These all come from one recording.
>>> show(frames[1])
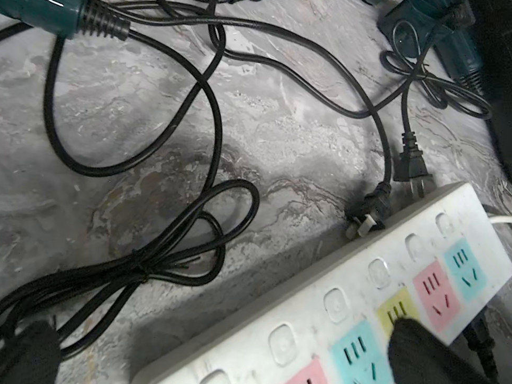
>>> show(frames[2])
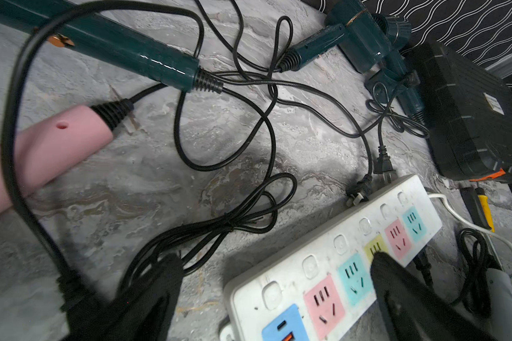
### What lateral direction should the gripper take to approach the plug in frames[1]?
Right.

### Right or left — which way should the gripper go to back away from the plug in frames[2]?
Left.

